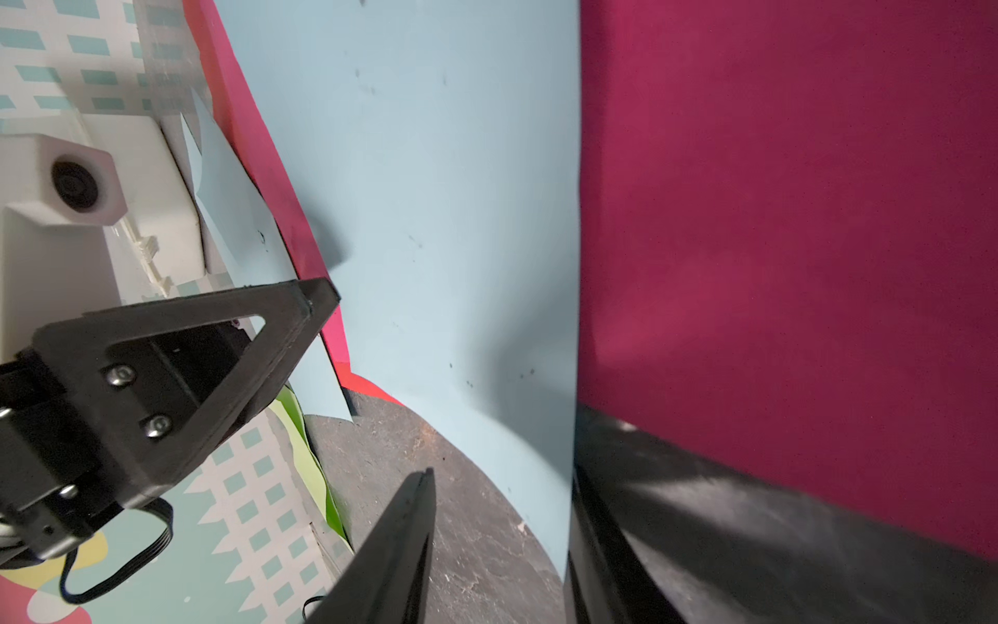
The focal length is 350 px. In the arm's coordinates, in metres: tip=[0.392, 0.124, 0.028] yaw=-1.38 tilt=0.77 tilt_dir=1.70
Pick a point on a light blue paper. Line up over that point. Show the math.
Light blue paper: pixel (417, 100)
Going straight down, the gripper lands at: (530, 464)
Gap right in the image: about -0.030 m
Gap up in the image: about 0.092 m
Image right, in the arm's axes = (cos(yaw), sin(yaw)) = (cos(-1.38), sin(-1.38)) = (0.190, -0.982)
Image up, in the arm's axes = (-sin(yaw), cos(yaw)) = (0.982, 0.190)
Move = gap right * image right + gap up * image up = -0.030 * (0.190, -0.982) + 0.092 * (0.982, 0.190) = (0.085, 0.047) m
Target = tip + move = (0.392, 0.124) + (0.085, 0.047) = (0.477, 0.171) m
Length of the move = sqrt(0.085^2 + 0.047^2) = 0.097 m
Lined up before the move (within 0.02 m)? 0.097 >= 0.02, so no
